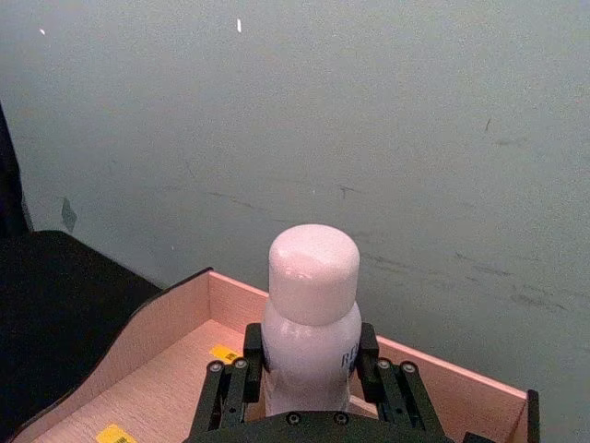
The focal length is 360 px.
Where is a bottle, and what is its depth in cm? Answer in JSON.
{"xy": [312, 314], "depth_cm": 12.7}
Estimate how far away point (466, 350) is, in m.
0.308
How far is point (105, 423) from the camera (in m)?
0.252
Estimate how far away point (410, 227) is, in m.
0.307
